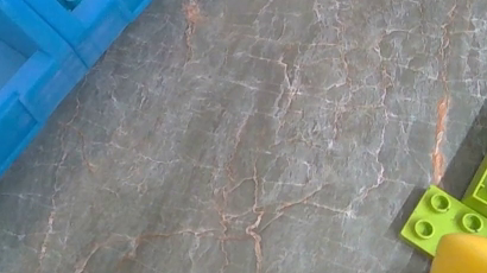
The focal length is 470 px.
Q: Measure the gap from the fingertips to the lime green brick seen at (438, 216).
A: 18.7 centimeters
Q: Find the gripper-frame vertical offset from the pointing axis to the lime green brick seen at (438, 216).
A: 9.0 centimeters down
